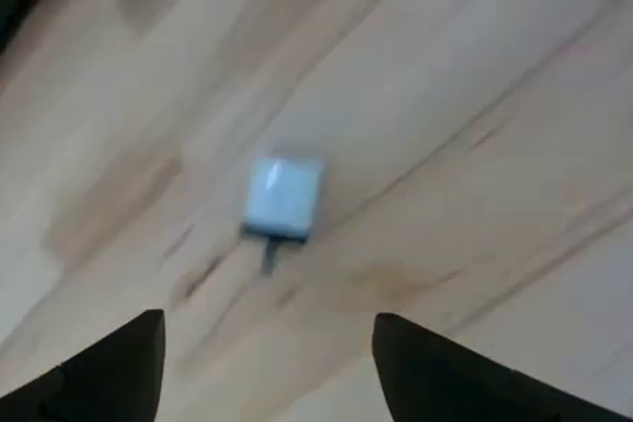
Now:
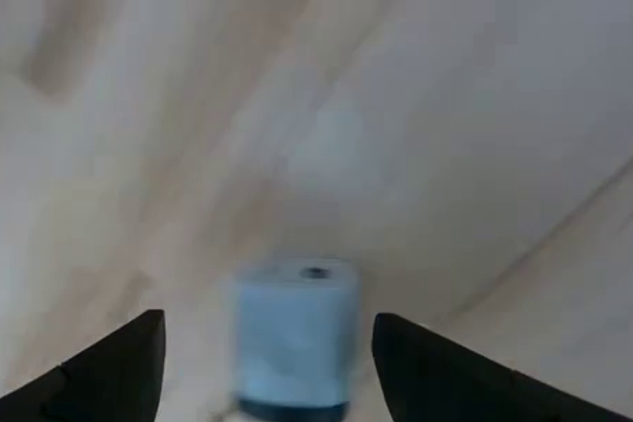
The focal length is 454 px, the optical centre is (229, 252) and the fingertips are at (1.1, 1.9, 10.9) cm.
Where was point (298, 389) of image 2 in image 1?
[285, 217]
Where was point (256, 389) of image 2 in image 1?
[257, 213]
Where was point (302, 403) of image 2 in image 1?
[284, 228]
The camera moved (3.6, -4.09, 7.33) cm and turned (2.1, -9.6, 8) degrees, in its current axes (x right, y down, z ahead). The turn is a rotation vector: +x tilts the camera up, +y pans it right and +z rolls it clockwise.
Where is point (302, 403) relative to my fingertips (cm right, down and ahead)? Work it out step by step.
Match in image 1: (284, 228)
Lens distortion: small
With the camera's turn undone = (284, 228) rotated by (-2.1, 9.6, -8) degrees = (360, 231)
Disparity in y = 231 - 403 = -172 px
Pixels from centre = 231 - 252 = -21 px
Depth = (focal length * move down - pixels from centre * move ahead) / disparity = (454 * (-4.09) - (-21) * 7.33) / (-172) = (-1856.86 - (-153.93)) / (-172) = -1702.93 / (-172) = 9.9 cm
Right of the camera = (x - centre x) * depth / focal length = (302 - 229) * 9.9 / 454 = 1.6 cm
Down from the camera = (y - centre y) * depth / focal length = (403 - 252) * 9.9 / 454 = 3.3 cm
Offset = (right, down, depth) - fingertips = (1.6, 3.3, 9.9) - (1.1, 1.9, 10.9) = (0.5, 1.4, -1.0) cm
Is that point where the fingertips would close? maybe
